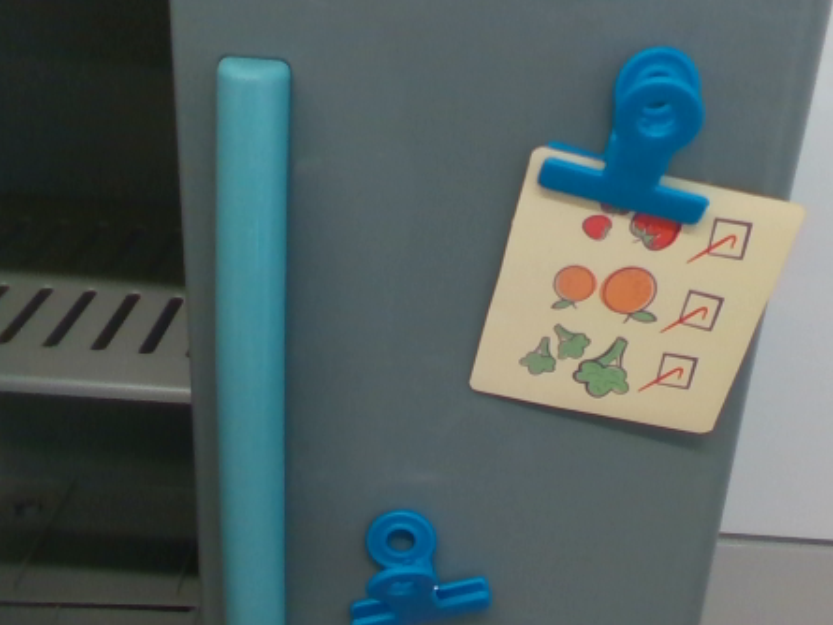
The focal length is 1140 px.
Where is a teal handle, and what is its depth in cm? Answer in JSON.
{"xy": [255, 87], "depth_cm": 30.0}
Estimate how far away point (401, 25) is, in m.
0.305
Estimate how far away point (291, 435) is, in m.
0.358
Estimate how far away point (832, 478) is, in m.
0.564
